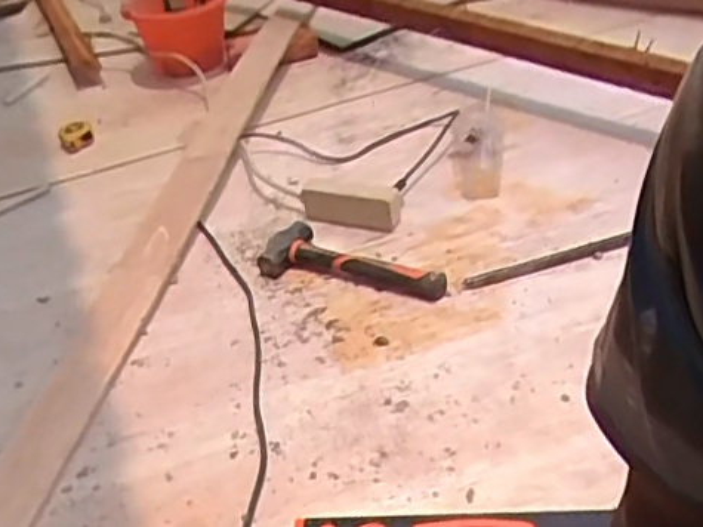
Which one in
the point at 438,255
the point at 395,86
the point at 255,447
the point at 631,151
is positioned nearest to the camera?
the point at 255,447

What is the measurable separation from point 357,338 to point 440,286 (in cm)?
13.1

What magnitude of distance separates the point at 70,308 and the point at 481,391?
0.58 m

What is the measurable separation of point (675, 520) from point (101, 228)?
1063 mm

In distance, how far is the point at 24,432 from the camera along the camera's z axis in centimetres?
98.3

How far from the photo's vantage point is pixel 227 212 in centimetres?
132.1

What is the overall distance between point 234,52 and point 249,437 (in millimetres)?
1024

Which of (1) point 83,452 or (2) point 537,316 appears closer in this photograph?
(1) point 83,452

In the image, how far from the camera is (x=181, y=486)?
90.8 centimetres

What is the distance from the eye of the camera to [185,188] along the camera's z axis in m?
1.26

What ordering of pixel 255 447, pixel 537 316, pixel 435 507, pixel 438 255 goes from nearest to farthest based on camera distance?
pixel 435 507 < pixel 255 447 < pixel 537 316 < pixel 438 255

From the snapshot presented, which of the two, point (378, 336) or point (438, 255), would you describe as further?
point (438, 255)

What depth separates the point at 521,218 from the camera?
1257mm

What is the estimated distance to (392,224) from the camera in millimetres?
1264

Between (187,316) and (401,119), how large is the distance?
617mm

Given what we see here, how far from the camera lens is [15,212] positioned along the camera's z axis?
1355mm

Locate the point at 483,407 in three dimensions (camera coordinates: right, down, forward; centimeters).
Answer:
(15.2, 16.7, 95.9)

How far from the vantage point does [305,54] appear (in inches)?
71.91

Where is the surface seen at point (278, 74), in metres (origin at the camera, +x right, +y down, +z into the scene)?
(-0.153, -0.397, 1.741)

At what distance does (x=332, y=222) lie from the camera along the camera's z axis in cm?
126.7

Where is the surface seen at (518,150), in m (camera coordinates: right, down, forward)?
(0.284, -0.192, 1.406)

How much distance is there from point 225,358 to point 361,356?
17.6cm
